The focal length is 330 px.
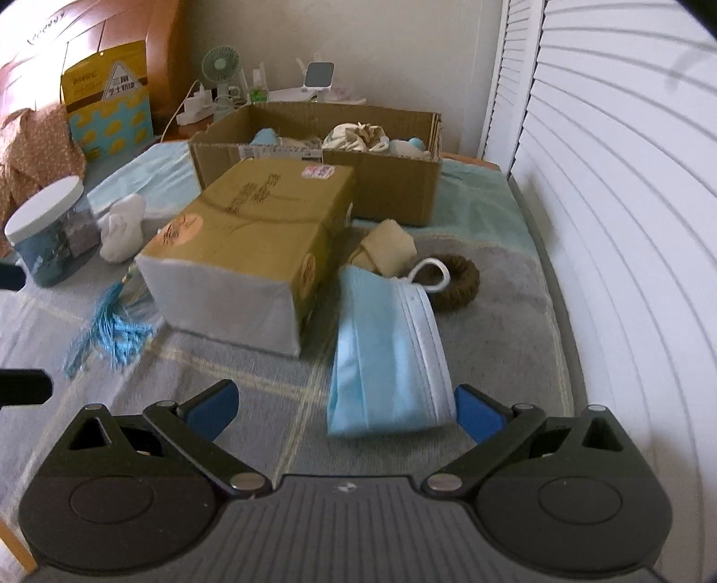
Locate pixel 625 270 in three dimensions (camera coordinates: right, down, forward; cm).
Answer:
(17.1, -2.4, 15.1)

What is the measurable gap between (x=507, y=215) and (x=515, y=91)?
1.373ft

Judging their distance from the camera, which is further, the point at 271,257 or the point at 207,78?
the point at 207,78

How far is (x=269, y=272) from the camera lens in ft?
0.48

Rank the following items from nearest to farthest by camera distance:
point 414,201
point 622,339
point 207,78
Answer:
point 622,339
point 414,201
point 207,78

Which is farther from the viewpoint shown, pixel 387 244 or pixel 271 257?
pixel 387 244

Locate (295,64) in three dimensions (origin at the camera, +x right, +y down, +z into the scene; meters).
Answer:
(-0.150, -0.706, 0.771)

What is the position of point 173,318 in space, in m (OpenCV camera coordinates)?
(-0.107, 0.006, 0.186)

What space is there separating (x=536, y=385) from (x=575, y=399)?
1.45 inches

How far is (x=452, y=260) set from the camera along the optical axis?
0.672 ft

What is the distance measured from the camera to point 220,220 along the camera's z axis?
17.2cm

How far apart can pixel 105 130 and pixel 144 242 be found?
70.9cm

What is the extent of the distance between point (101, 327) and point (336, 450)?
0.604ft

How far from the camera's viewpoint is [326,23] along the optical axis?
0.67 metres

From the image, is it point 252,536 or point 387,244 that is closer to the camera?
point 252,536

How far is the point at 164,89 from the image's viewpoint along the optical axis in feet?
2.20

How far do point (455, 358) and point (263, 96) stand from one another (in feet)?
2.58

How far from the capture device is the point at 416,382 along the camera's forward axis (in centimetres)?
13.2

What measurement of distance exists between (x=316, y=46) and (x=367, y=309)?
36.77 inches

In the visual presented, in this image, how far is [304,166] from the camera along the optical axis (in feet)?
0.73

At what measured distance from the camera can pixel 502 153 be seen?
0.59m

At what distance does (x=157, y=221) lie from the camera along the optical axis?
288 mm

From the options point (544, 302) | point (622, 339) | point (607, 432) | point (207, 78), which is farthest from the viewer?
point (207, 78)
